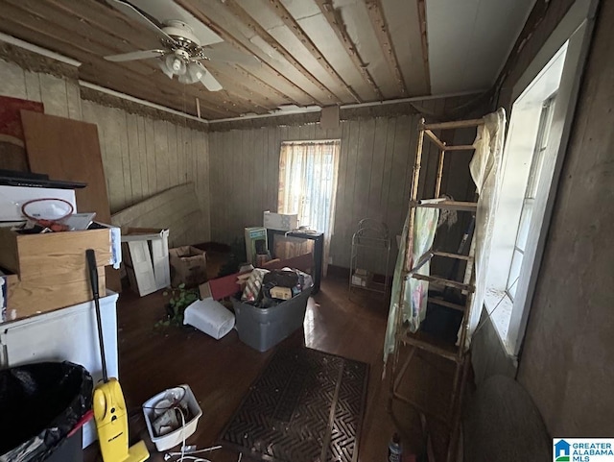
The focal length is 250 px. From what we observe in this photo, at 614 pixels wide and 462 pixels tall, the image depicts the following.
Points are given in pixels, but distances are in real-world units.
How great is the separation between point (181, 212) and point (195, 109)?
1.72m

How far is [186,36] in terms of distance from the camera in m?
1.75

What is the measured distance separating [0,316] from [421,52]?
9.76ft

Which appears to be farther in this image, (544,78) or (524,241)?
(524,241)

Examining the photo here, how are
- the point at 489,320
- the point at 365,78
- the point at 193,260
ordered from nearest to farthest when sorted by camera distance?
1. the point at 489,320
2. the point at 365,78
3. the point at 193,260

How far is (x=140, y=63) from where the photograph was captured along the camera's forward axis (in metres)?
2.38

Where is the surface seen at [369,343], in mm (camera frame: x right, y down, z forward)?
(562, 1004, 2191)

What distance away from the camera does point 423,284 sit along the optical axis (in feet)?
5.95

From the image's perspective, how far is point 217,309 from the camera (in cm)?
228

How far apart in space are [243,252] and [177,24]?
2.86m

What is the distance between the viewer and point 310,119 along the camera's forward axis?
145 inches

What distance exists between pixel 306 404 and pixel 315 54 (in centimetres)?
268

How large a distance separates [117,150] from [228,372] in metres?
3.41

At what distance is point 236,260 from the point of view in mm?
3609

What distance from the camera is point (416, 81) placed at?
2.56 m

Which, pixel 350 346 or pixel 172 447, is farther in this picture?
pixel 350 346

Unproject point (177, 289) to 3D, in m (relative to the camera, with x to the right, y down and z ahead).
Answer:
(-1.61, 0.73, 3.05)

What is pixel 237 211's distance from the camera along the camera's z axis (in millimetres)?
4578

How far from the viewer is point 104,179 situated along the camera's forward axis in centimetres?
274

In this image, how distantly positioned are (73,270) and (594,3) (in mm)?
2216

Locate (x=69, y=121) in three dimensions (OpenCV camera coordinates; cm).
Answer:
(-244, -113, 252)

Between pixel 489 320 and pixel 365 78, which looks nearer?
pixel 489 320

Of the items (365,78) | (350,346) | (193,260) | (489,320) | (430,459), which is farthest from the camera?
(193,260)
